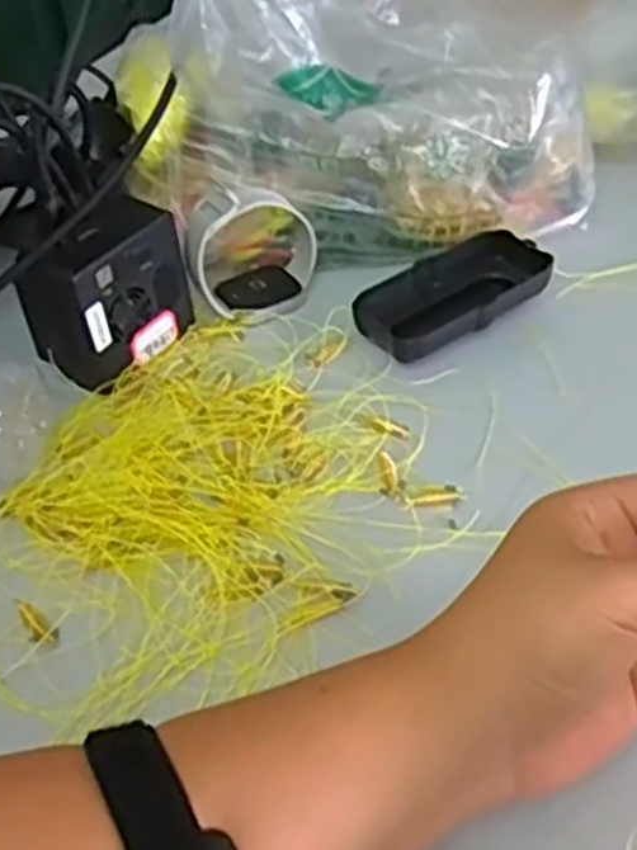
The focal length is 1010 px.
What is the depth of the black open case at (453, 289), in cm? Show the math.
Opposite edges: (366, 337), (544, 251)
True span ≈ 10.8 cm
Apparent span = √((544 − 366)² + (337 − 251)²) = 198 px
Distance = focal length × true span ÷ apparent span = 1010 × 10.8 ÷ 198 = 55.1 cm
